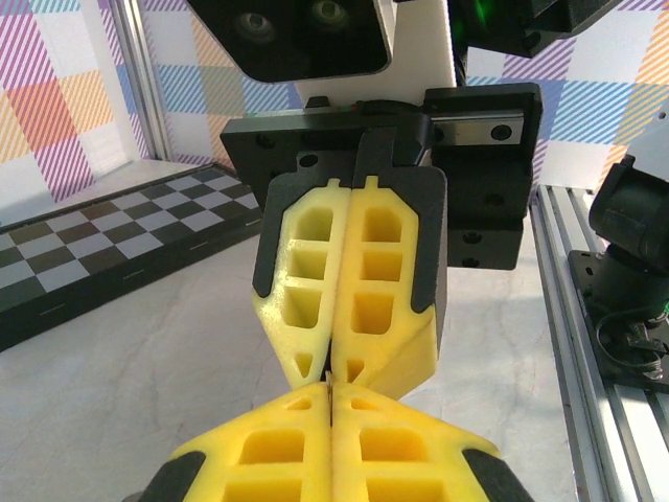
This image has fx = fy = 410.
Guess how far the spot at 211,234 is from the lens. A rough figure will do. Spell it out.
=> forty-nine centimetres
Which is closer to the camera if you compare the spot at 517,246 and the spot at 485,395?
=> the spot at 517,246
For the log: distance between the spot at 154,81 and the spot at 332,243? A rough figure will do. Spell it out.
=> eighty-two centimetres
